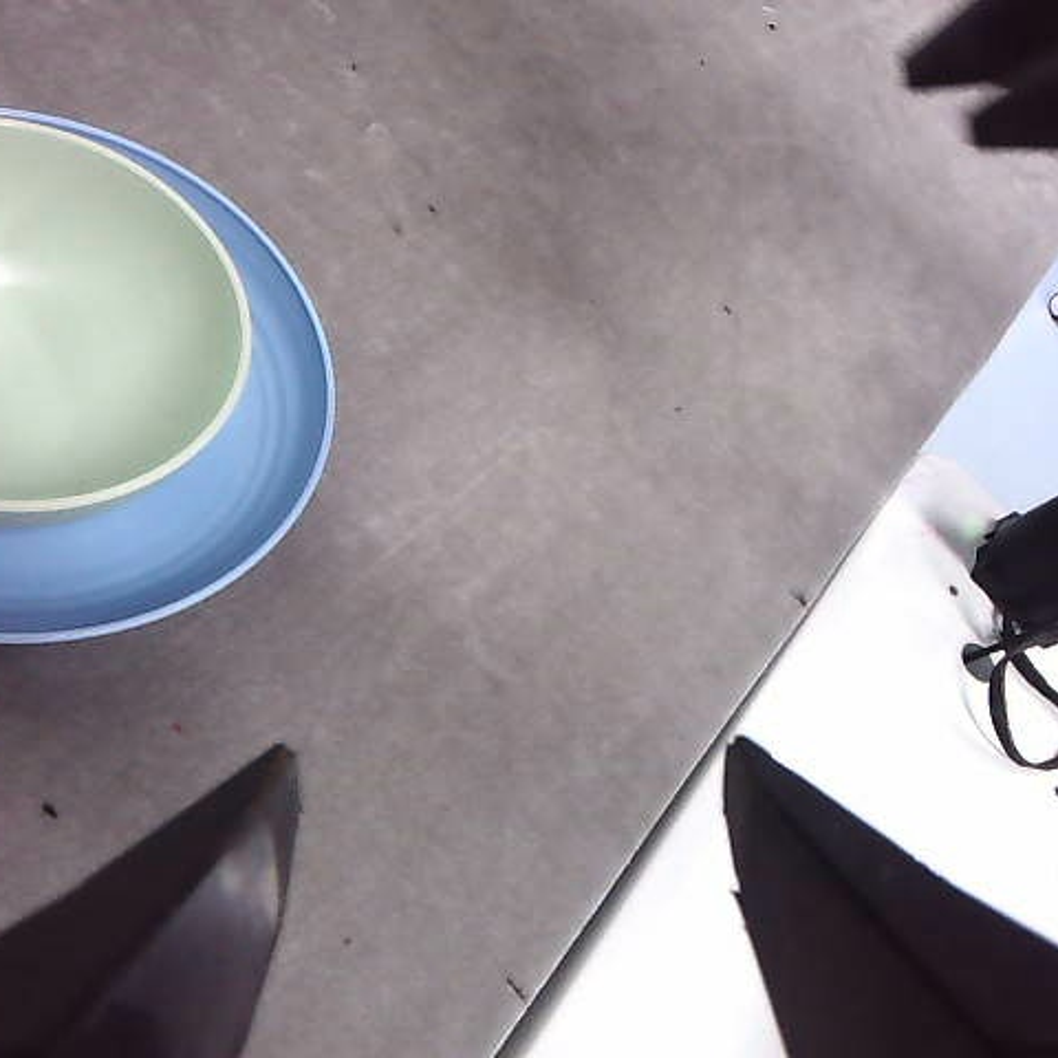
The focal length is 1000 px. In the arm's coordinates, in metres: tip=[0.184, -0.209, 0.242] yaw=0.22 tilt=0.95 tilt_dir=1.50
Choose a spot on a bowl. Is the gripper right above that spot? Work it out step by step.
Bowl: pixel (3, 309)
Spot straight below the gripper: (242, 985)
Gap right in the picture ≈ -0.107 m
Gap up in the picture ≈ 0.187 m
Picture right, in the arm's axes = (cos(yaw), sin(yaw)) = (cos(0.22), sin(0.22)) = (0.976, 0.218)
Picture up, in the arm's axes = (-sin(yaw), cos(yaw)) = (-0.218, 0.976)
Move = gap right × picture right + gap up × picture up = -0.107 × (0.976, 0.218) + 0.187 × (-0.218, 0.976) = (-0.145, 0.159) m
Target = tip + move = (0.184, -0.209) + (-0.145, 0.159) = (0.039, -0.050) m
Length of the move = √((-0.145)² + 0.159²) = 0.215 m
Lined up (within 0.02 m)? 0.215 ≥ 0.02, so no
